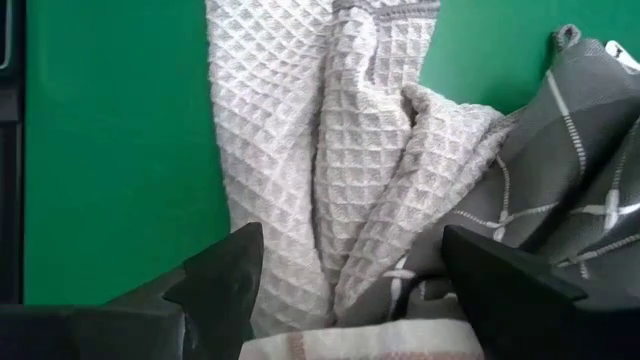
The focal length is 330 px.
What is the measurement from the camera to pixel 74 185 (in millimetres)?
152

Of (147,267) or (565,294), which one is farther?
(147,267)

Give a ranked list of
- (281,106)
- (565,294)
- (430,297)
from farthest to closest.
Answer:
1. (281,106)
2. (430,297)
3. (565,294)

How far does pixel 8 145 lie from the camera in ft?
0.494

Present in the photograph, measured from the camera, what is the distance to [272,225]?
0.129 metres

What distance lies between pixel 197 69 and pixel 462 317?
153mm

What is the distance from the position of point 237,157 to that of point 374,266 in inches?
2.70

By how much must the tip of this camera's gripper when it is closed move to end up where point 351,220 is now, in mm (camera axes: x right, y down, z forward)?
(0, -3, 19)

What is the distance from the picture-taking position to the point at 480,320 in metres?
0.085

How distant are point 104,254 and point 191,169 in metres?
0.057

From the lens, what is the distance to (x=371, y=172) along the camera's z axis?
0.420ft

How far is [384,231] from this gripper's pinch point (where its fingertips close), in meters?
0.014

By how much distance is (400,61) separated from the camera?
0.148 m

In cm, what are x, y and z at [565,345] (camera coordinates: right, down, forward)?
(4.5, 3.0, 5.9)

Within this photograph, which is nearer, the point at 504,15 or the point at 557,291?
the point at 557,291

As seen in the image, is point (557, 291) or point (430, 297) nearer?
point (557, 291)

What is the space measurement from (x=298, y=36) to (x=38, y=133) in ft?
0.431

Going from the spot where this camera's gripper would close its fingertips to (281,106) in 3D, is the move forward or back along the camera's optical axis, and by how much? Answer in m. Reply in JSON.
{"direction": "forward", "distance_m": 0.025}

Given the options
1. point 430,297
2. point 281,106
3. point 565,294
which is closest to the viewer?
point 565,294

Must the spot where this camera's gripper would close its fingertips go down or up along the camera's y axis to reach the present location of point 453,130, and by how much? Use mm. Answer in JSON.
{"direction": "up", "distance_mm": 38}

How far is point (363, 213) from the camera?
5.06 inches

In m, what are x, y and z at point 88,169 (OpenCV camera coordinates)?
(-0.112, -0.005, 0.153)

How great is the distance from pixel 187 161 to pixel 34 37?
9.3cm

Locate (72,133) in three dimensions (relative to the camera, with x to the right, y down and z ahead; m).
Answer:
(-0.120, -0.023, 0.153)

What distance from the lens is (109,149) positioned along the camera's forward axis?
0.154m

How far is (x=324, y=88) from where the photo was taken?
13.7 cm

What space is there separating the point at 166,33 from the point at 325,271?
13.7 cm
